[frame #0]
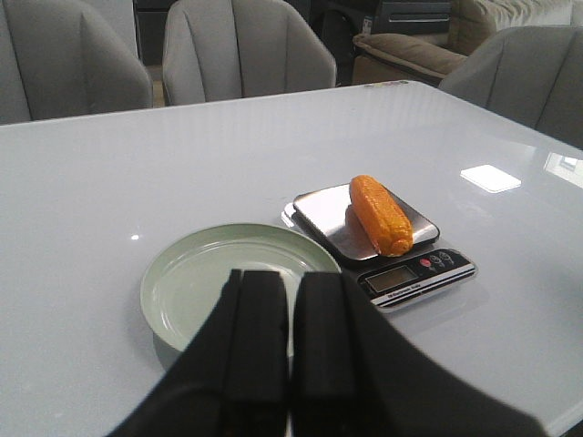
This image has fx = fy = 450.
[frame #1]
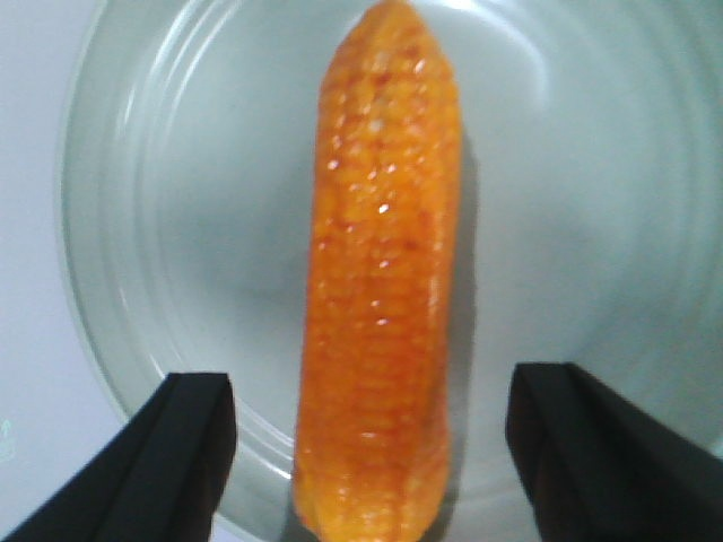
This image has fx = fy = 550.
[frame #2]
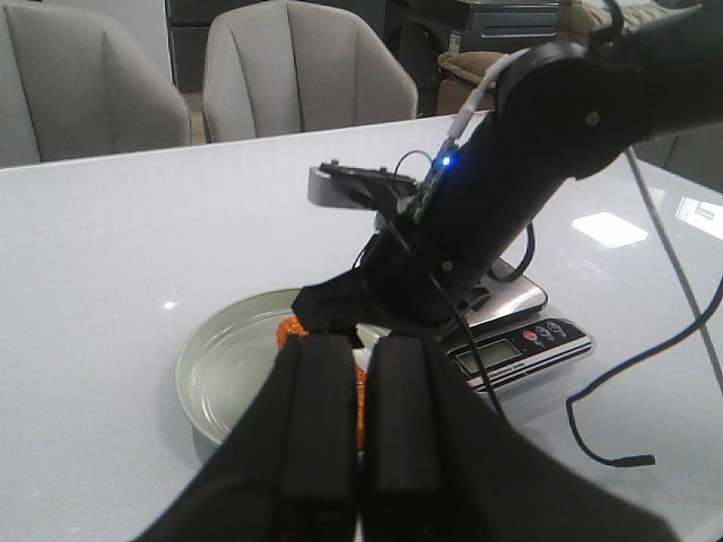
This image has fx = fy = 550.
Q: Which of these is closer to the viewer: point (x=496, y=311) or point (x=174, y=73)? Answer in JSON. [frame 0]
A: {"answer": "point (x=496, y=311)"}
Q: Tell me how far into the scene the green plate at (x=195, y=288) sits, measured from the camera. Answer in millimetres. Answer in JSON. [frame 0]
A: {"answer_mm": 458}
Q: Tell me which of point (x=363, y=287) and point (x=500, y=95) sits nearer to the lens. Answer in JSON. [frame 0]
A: {"answer": "point (x=363, y=287)"}
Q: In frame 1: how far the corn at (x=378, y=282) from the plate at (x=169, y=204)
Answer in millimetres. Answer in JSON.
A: {"answer_mm": 93}
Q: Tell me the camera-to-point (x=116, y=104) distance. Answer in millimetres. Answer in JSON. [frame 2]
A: {"answer_mm": 1031}
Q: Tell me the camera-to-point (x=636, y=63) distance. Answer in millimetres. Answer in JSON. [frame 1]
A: {"answer_mm": 144}
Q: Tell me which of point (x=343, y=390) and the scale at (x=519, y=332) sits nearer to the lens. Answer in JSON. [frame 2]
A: {"answer": "point (x=343, y=390)"}
